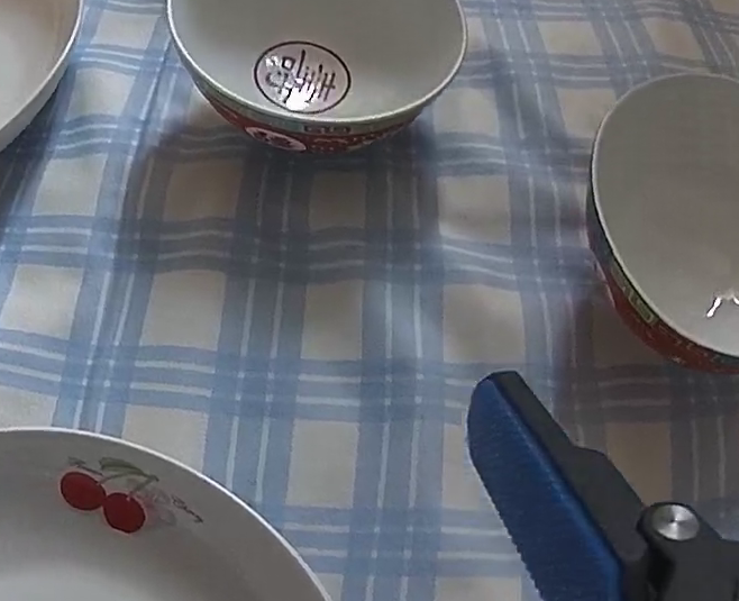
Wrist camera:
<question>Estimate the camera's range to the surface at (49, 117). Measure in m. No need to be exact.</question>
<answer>approximately 0.27m</answer>
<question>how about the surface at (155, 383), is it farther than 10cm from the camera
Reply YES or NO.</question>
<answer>YES</answer>
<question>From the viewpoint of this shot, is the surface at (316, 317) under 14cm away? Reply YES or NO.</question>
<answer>NO</answer>
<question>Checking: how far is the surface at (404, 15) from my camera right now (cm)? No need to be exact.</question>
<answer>approximately 27cm</answer>
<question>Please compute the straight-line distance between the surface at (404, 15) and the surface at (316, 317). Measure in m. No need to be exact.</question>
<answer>approximately 0.13m</answer>
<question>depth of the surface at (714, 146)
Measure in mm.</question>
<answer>approximately 242mm</answer>
